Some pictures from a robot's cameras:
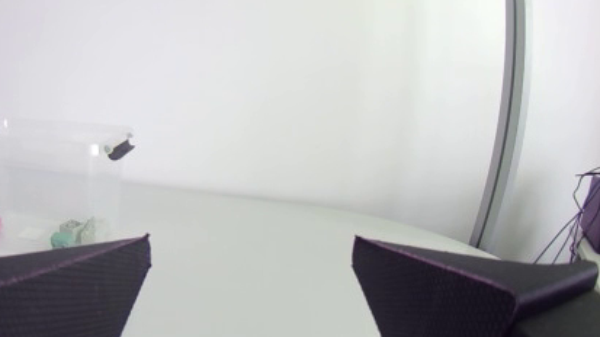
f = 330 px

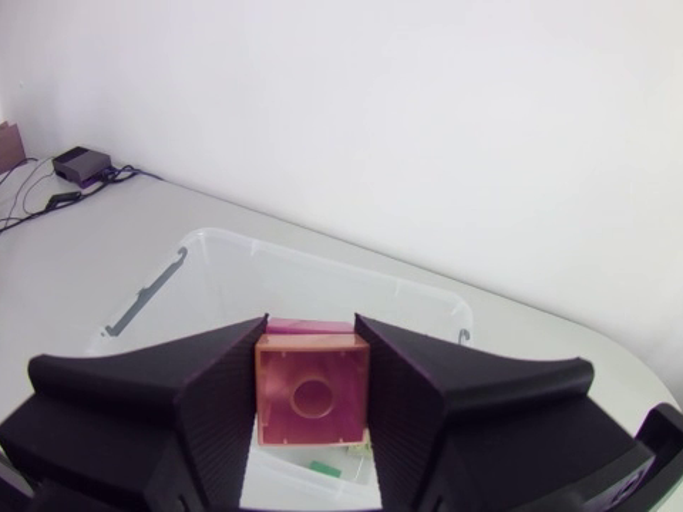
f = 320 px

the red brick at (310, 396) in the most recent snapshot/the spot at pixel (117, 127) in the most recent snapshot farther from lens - The spot at pixel (117, 127) in the most recent snapshot.
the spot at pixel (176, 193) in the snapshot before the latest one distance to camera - 732 mm.
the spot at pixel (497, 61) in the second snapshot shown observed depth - 346 mm.
